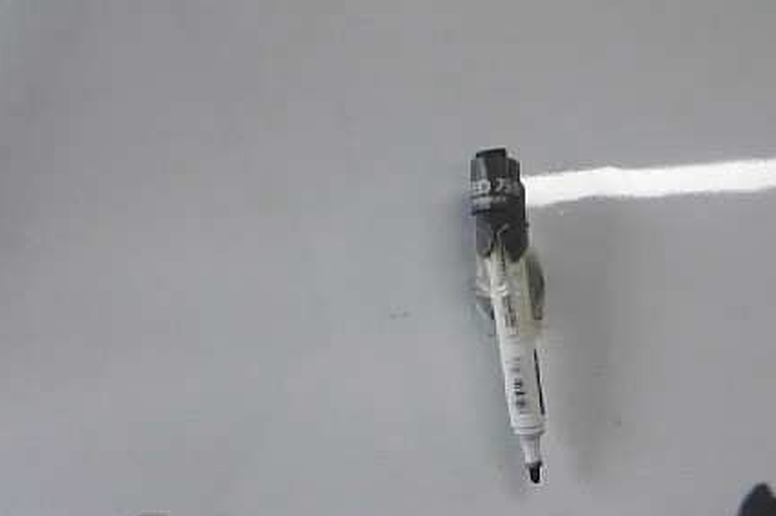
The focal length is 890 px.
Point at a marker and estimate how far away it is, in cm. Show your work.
Location: (507, 266)
Edge pixels: (499, 149), (521, 444)
Size in pixels = sqrt((521 - 499)^2 + (444 - 149)^2) = 296 px
True size ≈ 12.0 cm
Depth = focal length * true size / size in pixels = 890 * 12.0 / 296 = 36.1 cm
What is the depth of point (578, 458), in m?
0.392
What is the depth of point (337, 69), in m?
0.369
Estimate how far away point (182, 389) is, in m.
0.389
